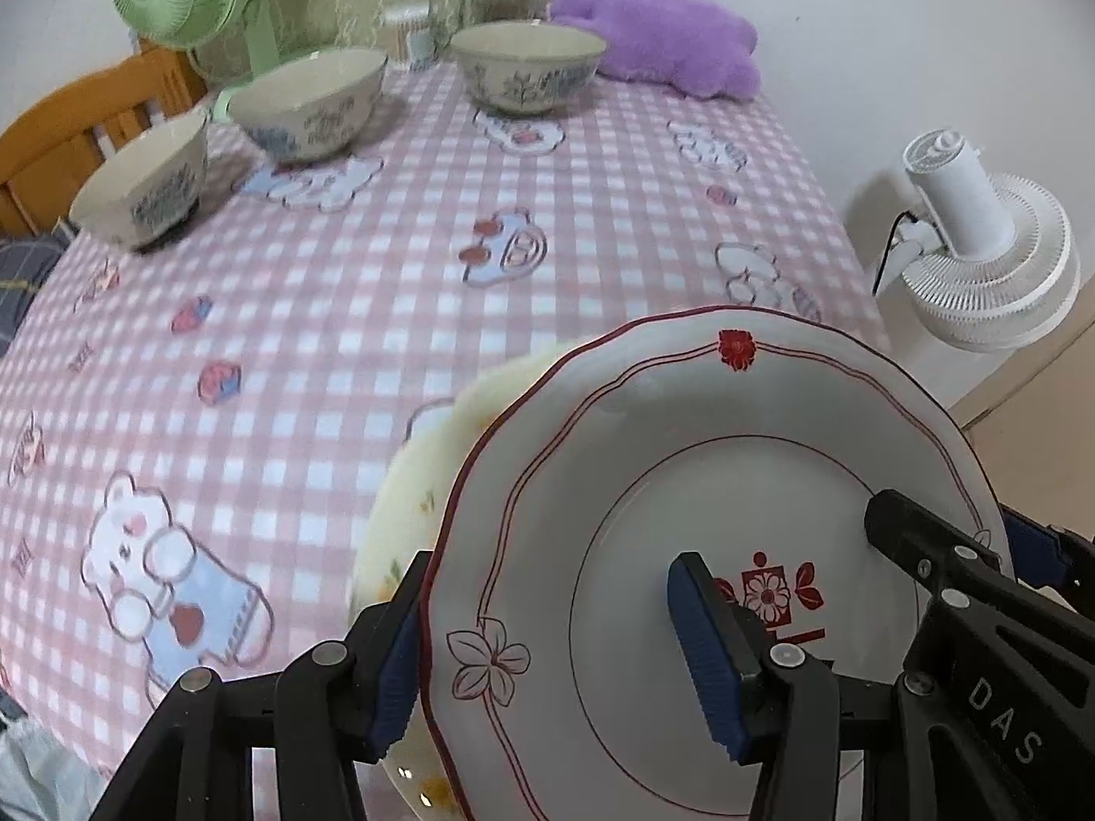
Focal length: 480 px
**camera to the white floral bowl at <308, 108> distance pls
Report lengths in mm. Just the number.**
222

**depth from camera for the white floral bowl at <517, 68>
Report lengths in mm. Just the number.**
261

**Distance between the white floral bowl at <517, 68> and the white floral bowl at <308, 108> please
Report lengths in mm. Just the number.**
144

